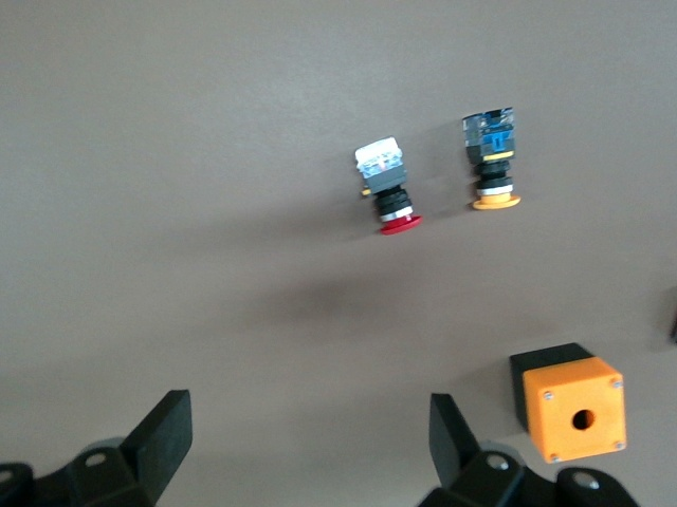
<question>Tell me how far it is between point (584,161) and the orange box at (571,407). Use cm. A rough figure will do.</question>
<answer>22</answer>
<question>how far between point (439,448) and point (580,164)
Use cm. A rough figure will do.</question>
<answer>33</answer>
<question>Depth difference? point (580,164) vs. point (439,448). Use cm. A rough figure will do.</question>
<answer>23</answer>
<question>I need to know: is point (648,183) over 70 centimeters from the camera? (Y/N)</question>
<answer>N</answer>
